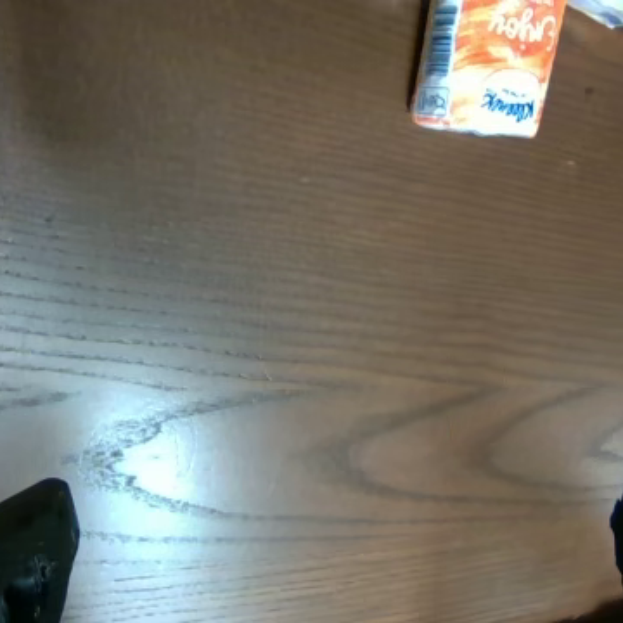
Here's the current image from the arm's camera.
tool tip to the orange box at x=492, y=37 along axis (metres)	0.175
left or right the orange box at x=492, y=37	right
